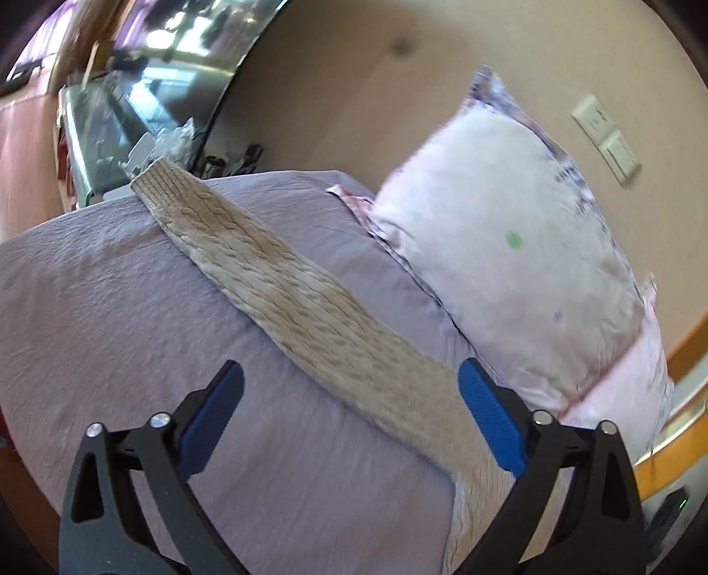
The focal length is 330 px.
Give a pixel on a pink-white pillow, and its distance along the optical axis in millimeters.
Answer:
(509, 266), 356 millimeters

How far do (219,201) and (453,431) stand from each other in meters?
0.312

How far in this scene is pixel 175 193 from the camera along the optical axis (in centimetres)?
22.5

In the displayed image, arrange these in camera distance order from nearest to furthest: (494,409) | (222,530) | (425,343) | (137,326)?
(494,409), (222,530), (137,326), (425,343)

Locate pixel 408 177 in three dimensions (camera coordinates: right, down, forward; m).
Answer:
(0.058, -0.174, 0.398)

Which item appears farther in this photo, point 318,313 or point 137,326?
point 318,313

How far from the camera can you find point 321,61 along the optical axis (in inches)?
21.43

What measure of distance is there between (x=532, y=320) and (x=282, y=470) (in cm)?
34.8

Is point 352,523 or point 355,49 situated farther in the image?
point 355,49

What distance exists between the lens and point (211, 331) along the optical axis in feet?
0.609

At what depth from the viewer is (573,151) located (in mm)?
434

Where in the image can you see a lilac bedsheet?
(111, 310)

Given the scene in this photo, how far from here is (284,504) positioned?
0.454 ft

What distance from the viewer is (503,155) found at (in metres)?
0.357

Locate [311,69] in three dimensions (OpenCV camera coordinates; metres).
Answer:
(-0.138, -0.567, 0.559)

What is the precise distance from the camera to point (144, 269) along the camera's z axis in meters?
0.177

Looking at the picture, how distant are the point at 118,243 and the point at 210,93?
59.4cm

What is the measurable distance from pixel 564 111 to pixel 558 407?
0.557 meters

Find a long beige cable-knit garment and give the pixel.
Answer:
(283,283)

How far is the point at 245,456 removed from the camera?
0.145 m
